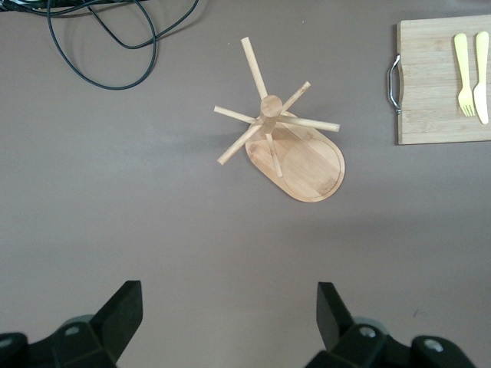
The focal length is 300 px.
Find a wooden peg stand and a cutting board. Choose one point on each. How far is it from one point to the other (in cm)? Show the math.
Wooden peg stand: pixel (287, 145), depth ~ 60.5 cm
Cutting board: pixel (441, 84), depth ~ 57.9 cm
Gap across the image ~ 32.3 cm
Depth gap = 60.5 - 57.9 = 2.6 cm
Straight-line distance = sqrt(gap across the image**2 + depth gap**2) = sqrt(32.3**2 + 2.6**2) = 32.4 cm
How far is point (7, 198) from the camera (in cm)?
64.0
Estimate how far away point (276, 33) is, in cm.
60.1
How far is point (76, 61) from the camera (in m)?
0.617
